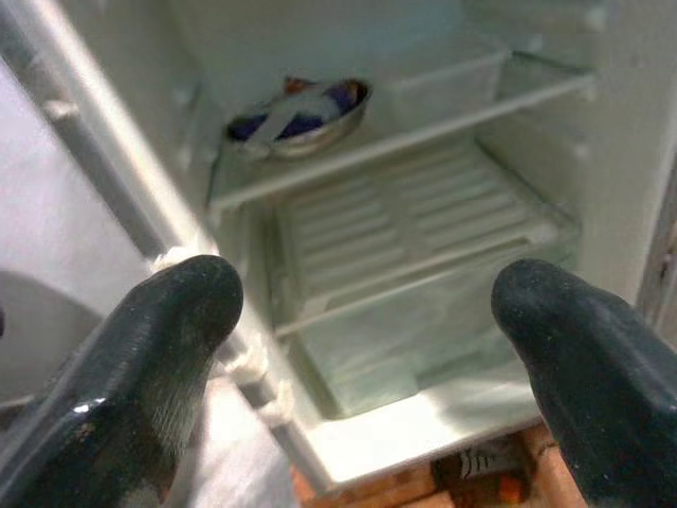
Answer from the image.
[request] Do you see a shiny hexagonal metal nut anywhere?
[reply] no
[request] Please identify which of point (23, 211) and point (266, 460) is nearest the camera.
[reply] point (23, 211)
